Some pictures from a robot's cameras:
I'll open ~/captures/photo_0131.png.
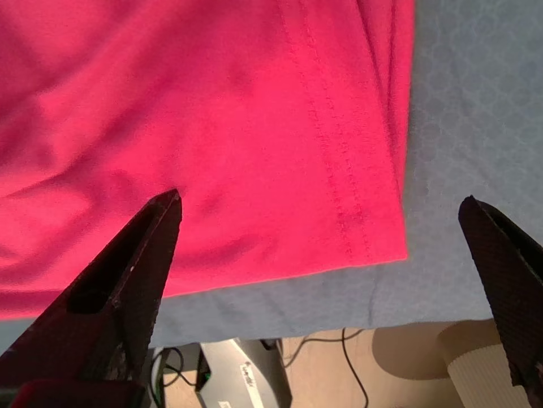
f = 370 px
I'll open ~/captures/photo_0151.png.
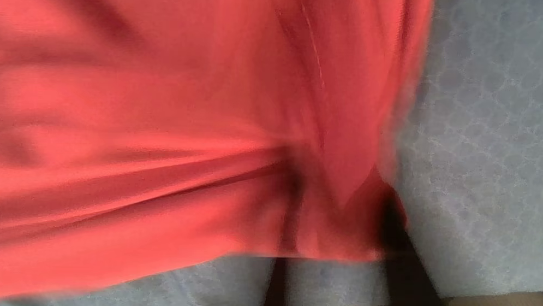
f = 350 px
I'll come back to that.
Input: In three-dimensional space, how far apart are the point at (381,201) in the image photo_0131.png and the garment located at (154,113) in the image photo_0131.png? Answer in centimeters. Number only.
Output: 8.9
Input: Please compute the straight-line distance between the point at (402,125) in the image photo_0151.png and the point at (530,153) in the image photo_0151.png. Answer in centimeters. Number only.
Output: 5.8
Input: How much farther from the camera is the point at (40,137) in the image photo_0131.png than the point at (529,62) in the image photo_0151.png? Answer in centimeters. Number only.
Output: 3.2
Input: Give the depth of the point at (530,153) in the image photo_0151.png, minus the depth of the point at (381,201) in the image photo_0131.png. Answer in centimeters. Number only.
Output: -3.0
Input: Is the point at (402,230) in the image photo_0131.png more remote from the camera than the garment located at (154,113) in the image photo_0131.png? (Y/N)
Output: Y
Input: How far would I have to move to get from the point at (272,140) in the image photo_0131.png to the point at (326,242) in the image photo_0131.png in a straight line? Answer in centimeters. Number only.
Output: 5.0
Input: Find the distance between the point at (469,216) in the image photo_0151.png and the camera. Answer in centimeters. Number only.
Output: 13.2
